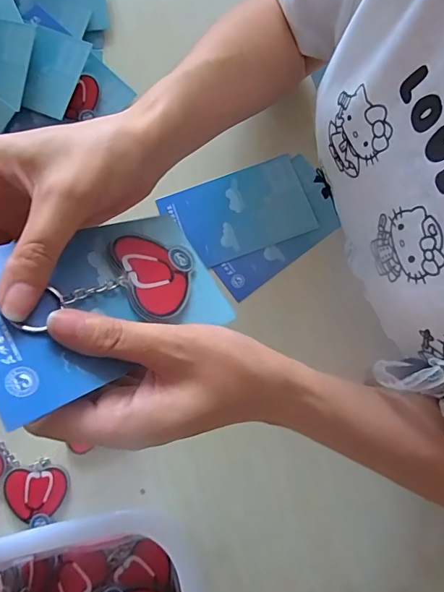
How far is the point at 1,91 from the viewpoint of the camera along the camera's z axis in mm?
387

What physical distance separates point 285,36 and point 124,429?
308 mm

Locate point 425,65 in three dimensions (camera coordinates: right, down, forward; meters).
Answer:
(0.104, -0.119, 0.207)

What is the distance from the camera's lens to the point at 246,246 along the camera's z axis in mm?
394

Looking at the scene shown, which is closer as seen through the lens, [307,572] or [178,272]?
[178,272]

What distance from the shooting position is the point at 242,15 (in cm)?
31.5

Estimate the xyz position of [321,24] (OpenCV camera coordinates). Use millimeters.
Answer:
(76, -209, 306)

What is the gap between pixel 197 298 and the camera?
0.816ft

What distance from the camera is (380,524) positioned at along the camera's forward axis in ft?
1.221

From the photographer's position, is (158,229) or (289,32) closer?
(158,229)

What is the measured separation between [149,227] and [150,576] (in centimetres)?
25.8

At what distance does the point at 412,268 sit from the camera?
25.3 centimetres

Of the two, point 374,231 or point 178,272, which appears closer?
point 178,272

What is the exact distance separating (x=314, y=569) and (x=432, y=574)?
3.58 inches

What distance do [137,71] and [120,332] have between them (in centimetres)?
36.8

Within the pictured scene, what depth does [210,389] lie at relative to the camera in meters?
0.198

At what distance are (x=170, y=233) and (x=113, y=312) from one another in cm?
7.0

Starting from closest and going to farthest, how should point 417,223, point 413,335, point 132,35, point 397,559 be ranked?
point 417,223 < point 413,335 < point 397,559 < point 132,35

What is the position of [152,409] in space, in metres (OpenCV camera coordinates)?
(-0.030, 0.047, 0.192)

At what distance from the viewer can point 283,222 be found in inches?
15.56

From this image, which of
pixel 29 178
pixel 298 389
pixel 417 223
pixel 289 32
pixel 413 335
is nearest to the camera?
pixel 29 178

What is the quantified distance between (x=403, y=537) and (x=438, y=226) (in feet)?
0.883

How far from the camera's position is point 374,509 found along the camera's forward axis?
375 mm
